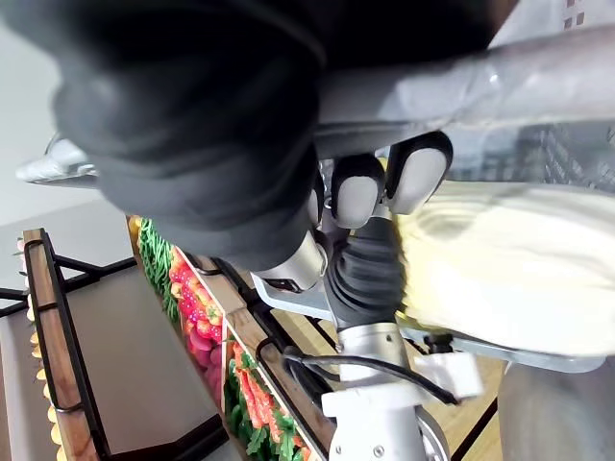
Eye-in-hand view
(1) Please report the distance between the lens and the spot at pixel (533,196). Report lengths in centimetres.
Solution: 19.7 centimetres.
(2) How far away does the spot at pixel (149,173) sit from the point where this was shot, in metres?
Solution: 0.055 metres.
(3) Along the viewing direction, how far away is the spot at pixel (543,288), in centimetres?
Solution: 20.5 centimetres.
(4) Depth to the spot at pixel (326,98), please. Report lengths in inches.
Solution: 2.6 inches.
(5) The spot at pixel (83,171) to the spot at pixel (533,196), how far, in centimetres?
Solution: 26.3 centimetres.
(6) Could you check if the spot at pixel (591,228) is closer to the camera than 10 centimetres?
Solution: Nope.
